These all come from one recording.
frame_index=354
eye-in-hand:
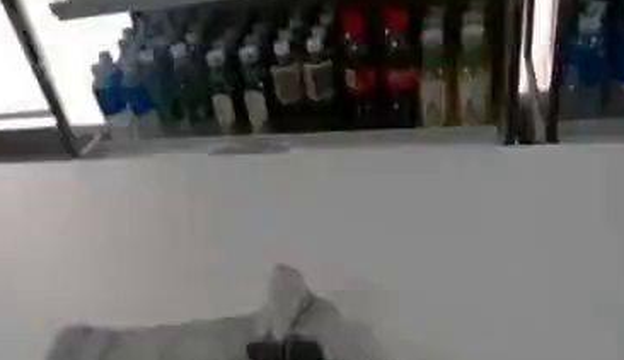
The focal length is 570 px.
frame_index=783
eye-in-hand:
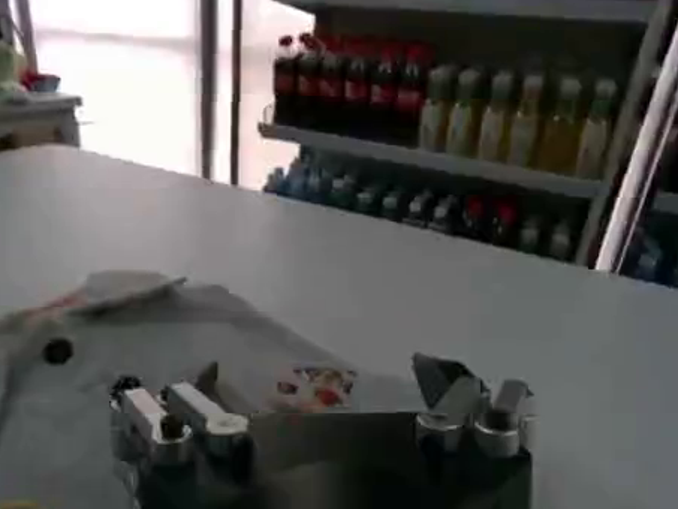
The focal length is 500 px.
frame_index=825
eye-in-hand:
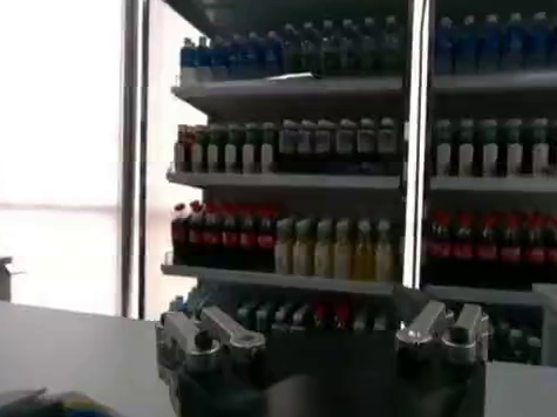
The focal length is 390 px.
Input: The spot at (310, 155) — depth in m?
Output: 1.423 metres
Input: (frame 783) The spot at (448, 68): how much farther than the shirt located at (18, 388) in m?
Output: 1.001 metres
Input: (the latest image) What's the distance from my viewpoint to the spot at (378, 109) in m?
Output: 1.518 metres
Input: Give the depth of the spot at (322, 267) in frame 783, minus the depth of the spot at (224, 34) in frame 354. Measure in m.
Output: -0.823 metres
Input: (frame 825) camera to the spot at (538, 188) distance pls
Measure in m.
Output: 1.146 metres
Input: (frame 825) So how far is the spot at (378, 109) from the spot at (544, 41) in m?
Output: 0.590 metres
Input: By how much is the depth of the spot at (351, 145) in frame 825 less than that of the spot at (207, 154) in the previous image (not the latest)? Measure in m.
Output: 0.904 metres
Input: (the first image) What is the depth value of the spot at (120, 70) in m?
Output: 1.266 metres
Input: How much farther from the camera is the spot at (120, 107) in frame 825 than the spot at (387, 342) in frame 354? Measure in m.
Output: 2.192 metres
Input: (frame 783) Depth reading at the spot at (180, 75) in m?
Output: 2.294 metres
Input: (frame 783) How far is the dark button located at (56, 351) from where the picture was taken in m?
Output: 0.279 metres
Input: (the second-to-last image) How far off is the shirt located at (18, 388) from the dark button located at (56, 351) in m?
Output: 0.032 metres
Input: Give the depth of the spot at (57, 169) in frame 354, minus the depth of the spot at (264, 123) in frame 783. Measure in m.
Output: -1.024 metres
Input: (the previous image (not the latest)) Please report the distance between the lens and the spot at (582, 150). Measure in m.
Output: 1.133 metres
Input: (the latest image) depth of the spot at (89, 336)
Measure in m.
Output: 0.617 metres
